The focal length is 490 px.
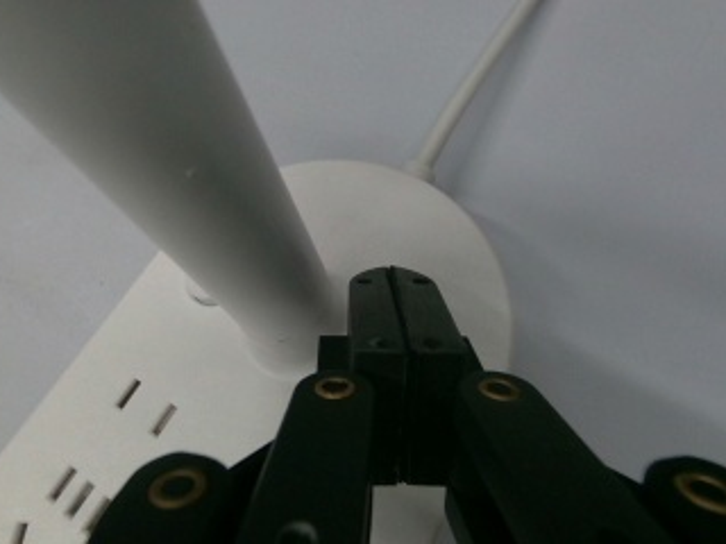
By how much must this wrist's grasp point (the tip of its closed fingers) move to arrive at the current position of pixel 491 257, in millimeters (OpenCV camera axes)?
(29, -10, 11)

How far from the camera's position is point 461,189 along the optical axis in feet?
0.55

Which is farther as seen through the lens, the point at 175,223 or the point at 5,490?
the point at 5,490

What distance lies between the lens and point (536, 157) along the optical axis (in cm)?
16.9

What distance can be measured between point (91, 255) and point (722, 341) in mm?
202

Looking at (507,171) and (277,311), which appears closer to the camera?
(277,311)

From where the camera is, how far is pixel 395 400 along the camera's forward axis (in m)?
0.07

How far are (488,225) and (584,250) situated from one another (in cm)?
2.9

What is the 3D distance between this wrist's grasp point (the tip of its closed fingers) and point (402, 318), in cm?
3.1

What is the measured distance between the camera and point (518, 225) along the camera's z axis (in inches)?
6.24

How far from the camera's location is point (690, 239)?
0.485 ft

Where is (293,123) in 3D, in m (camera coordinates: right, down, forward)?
(-0.027, -0.059, 0.193)

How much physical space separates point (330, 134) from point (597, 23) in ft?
0.36

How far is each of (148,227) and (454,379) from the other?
4.8 centimetres

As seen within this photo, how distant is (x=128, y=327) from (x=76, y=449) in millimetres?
32

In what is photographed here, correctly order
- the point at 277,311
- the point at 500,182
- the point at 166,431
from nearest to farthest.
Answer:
the point at 277,311, the point at 166,431, the point at 500,182

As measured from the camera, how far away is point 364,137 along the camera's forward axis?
0.606ft

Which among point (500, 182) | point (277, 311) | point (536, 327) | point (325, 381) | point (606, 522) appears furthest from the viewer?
point (500, 182)

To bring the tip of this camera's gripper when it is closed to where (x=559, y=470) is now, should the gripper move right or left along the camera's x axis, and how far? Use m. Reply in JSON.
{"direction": "right", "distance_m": 0.018}

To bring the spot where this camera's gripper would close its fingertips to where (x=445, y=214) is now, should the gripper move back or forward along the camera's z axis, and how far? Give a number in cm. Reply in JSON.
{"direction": "forward", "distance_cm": 1.8}

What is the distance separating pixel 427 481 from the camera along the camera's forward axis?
0.246 ft

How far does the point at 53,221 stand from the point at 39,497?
0.12 m

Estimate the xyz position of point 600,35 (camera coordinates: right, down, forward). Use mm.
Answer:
(89, -89, 189)

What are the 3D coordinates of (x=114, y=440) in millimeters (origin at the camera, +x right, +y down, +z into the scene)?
(-59, 40, 114)

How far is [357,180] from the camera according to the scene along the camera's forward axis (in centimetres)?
13.9

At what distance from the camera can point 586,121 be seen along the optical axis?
0.565 ft
